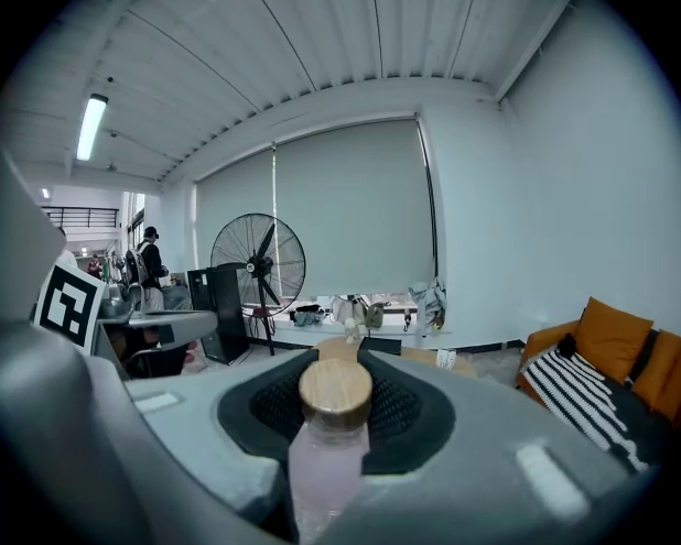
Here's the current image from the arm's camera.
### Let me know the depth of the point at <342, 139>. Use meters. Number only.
1.55

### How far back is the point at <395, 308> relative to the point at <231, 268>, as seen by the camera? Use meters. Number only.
0.63

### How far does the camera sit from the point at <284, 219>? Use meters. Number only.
1.84

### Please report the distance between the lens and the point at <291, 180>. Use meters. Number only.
1.75

